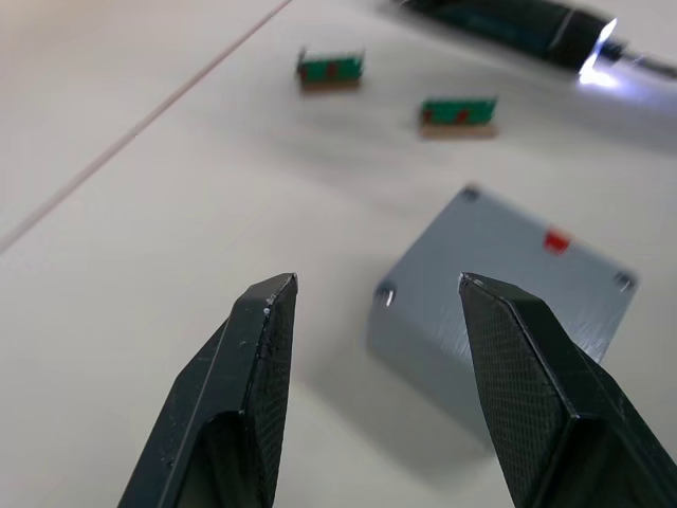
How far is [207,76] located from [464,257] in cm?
26.2

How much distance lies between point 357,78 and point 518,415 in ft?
0.913

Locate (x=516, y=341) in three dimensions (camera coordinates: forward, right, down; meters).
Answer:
(0.069, 0.030, 0.015)

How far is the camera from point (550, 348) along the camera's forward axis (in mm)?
64

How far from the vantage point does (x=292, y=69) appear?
0.326m

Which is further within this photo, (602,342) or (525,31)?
(525,31)

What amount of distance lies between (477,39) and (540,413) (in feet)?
1.236

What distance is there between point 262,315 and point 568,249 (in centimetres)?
14.3

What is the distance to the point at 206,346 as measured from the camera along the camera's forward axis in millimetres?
67

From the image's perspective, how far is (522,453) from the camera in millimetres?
67

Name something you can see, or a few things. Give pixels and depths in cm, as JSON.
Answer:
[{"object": "box", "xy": [476, 241], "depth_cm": 17.0}]

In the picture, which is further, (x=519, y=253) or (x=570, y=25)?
(x=570, y=25)

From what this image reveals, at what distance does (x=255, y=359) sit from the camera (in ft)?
0.206

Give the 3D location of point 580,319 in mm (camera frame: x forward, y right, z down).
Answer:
(150, 88, 24)

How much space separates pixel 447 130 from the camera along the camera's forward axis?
28.7 cm

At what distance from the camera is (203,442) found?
2.15 inches

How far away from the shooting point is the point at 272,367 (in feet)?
0.230
